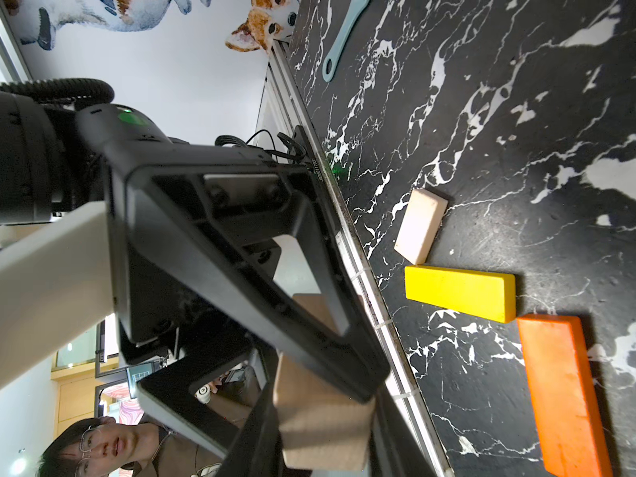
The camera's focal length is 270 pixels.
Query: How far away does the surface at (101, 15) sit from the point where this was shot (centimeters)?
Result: It's roughly 44cm from the lens.
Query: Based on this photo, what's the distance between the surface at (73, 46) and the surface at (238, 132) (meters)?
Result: About 0.31m.
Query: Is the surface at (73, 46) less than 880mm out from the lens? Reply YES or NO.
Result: YES
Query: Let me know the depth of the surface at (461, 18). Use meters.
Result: It's 0.20m away.
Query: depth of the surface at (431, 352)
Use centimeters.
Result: Depth: 25cm.
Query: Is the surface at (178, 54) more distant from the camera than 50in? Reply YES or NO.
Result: NO
